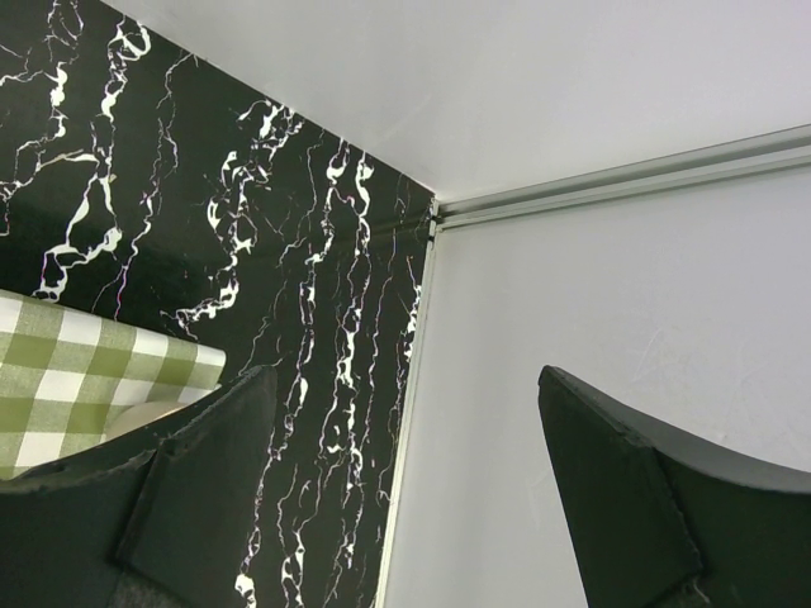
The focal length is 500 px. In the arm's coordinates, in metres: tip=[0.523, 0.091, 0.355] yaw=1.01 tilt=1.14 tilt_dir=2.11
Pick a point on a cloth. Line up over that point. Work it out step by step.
Cloth: at (74, 367)
Spot straight below the gripper: (117, 360)
Gap right in the image ≈ -0.027 m
Gap up in the image ≈ -0.005 m
Image right, in the arm's axes = (cos(yaw), sin(yaw)) = (cos(1.01), sin(1.01)) = (0.532, 0.847)
Image up, in the arm's axes = (-sin(yaw), cos(yaw)) = (-0.847, 0.532)
Move = gap right × image right + gap up × image up = -0.027 × (0.532, 0.847) + (-0.005) × (-0.847, 0.532) = (-0.010, -0.026) m
New position = tip + move = (0.523, 0.091) + (-0.010, -0.026) = (0.513, 0.065) m
Distance to move = √((-0.010)² + (-0.026)²) = 0.028 m
Already lined up (within 0.02 m)? 0.028 ≥ 0.02, so no
